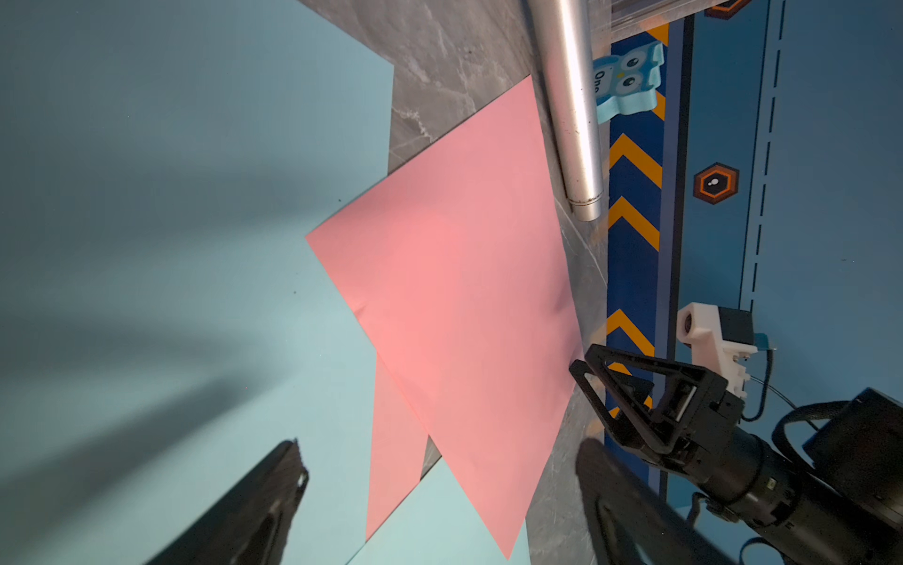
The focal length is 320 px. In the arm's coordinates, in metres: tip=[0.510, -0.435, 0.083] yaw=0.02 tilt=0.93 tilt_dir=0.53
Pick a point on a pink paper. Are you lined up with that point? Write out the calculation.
Pink paper: pixel (400, 434)
Spot straight below the gripper: (336, 399)
Offset right in the image ≈ 0.035 m
Offset up in the image ≈ -0.030 m
Image right, in the arm's axes = (cos(yaw), sin(yaw)) = (cos(0.02), sin(0.02)) = (1.000, 0.020)
Image up, in the arm's axes = (-sin(yaw), cos(yaw)) = (-0.020, 1.000)
Move = offset right * image right + offset up * image up = 0.035 * (1.000, 0.020) + (-0.030) * (-0.020, 1.000) = (0.036, -0.029) m
Goal = tip + move = (0.510, -0.435) + (0.036, -0.029) = (0.546, -0.464) m
Length of the move = sqrt(0.036^2 + (-0.029)^2) = 0.046 m
Lined up (within 0.02 m)? 0.046 >= 0.02, so no
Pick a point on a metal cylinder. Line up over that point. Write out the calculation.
Metal cylinder: pixel (569, 89)
Spot straight below the gripper: (336, 399)
Offset right in the image ≈ 0.177 m
Offset up in the image ≈ 0.171 m
Image right, in the arm's axes = (cos(yaw), sin(yaw)) = (cos(0.02), sin(0.02)) = (1.000, 0.020)
Image up, in the arm's axes = (-sin(yaw), cos(yaw)) = (-0.020, 1.000)
Move = offset right * image right + offset up * image up = 0.177 * (1.000, 0.020) + 0.171 * (-0.020, 1.000) = (0.174, 0.175) m
Goal = tip + move = (0.510, -0.435) + (0.174, 0.175) = (0.684, -0.260) m
Length of the move = sqrt(0.174^2 + 0.175^2) = 0.247 m
Lined up already (within 0.02 m)? 0.247 >= 0.02, so no
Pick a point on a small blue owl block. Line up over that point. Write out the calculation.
Small blue owl block: pixel (625, 77)
Spot straight below the gripper: (336, 399)
Offset right in the image ≈ 0.230 m
Offset up in the image ≈ 0.190 m
Image right, in the arm's axes = (cos(yaw), sin(yaw)) = (cos(0.02), sin(0.02)) = (1.000, 0.020)
Image up, in the arm's axes = (-sin(yaw), cos(yaw)) = (-0.020, 1.000)
Move = offset right * image right + offset up * image up = 0.230 * (1.000, 0.020) + 0.190 * (-0.020, 1.000) = (0.226, 0.195) m
Goal = tip + move = (0.510, -0.435) + (0.226, 0.195) = (0.736, -0.240) m
Length of the move = sqrt(0.226^2 + 0.195^2) = 0.298 m
Lined up already (within 0.02 m)? 0.298 >= 0.02, so no
